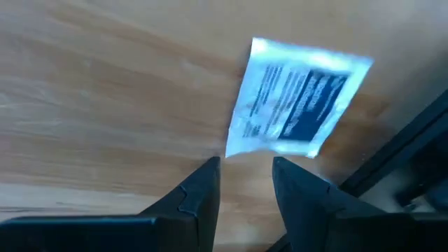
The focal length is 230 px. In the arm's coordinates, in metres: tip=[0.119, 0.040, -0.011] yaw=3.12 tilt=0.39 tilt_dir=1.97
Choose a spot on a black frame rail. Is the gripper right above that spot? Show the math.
Black frame rail: pixel (413, 146)
Spot straight below the gripper: (245, 145)
Offset right in the picture ≈ 0.100 m
Offset up in the picture ≈ -0.011 m
Picture right, in the arm's axes = (cos(yaw), sin(yaw)) = (cos(3.12), sin(3.12)) = (-1.000, 0.022)
Picture up, in the arm's axes = (-sin(yaw), cos(yaw)) = (-0.022, -1.000)
Move = offset right × picture right + offset up × picture up = 0.100 × (-1.000, 0.022) + (-0.011) × (-0.022, -1.000) = (-0.100, 0.013) m
Goal = tip + move = (0.119, 0.040) + (-0.100, 0.013) = (0.019, 0.053) m
Distance to move = √((-0.100)² + 0.013²) = 0.101 m
Lined up (within 0.02 m)? 0.101 ≥ 0.02, so no
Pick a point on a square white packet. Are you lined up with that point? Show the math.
Square white packet: pixel (297, 98)
Spot straight below the gripper: (245, 145)
Offset right in the picture ≈ 0.024 m
Offset up in the picture ≈ 0.026 m
Picture right, in the arm's axes = (cos(yaw), sin(yaw)) = (cos(3.12), sin(3.12)) = (-1.000, 0.022)
Picture up, in the arm's axes = (-sin(yaw), cos(yaw)) = (-0.022, -1.000)
Move = offset right × picture right + offset up × picture up = 0.024 × (-1.000, 0.022) + 0.026 × (-0.022, -1.000) = (-0.025, -0.025) m
Goal = tip + move = (0.119, 0.040) + (-0.025, -0.025) = (0.094, 0.015) m
Distance to move = √((-0.025)² + (-0.025)²) = 0.035 m
Lined up (within 0.02 m)? 0.035 ≥ 0.02, so no
